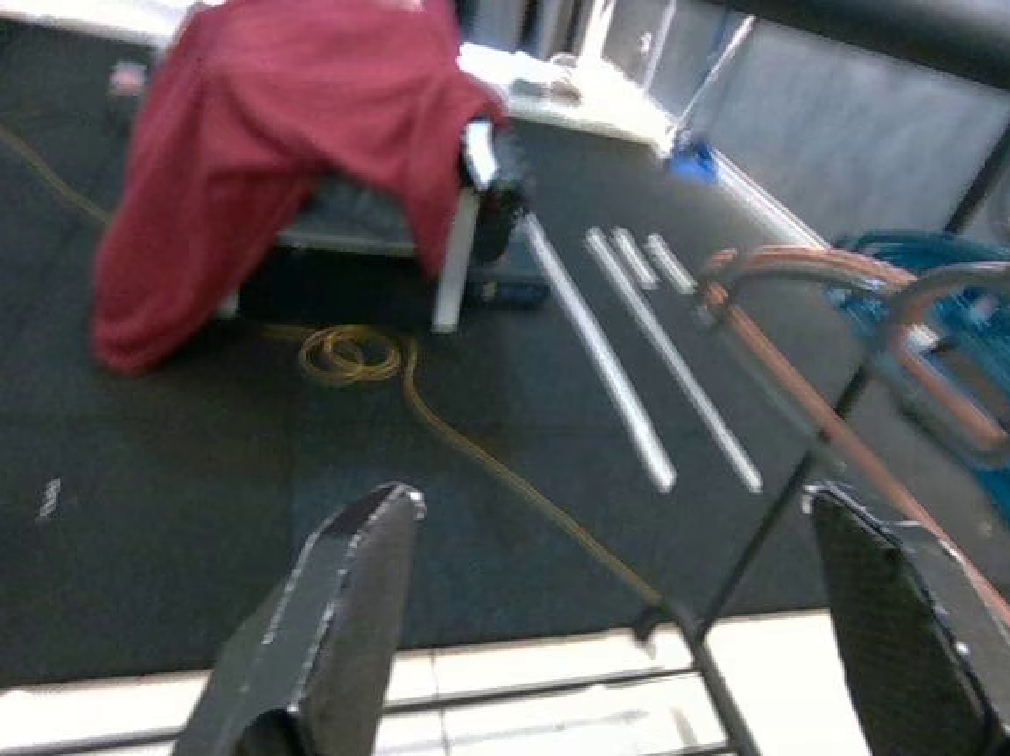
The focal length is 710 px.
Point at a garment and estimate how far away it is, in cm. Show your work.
Pixel: (275, 95)
Endpoints: (119, 207), (485, 88)
Span in the image = √((485 - 119)² + (207 - 88)²) = 385 px
Actual span ≈ 62.1 cm
Distance from the camera = focal length × actual span / span in the image = 710 × 62.1 / 385 = 114.5 cm
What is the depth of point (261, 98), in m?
1.040
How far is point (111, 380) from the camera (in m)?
1.176
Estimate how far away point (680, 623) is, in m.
0.995
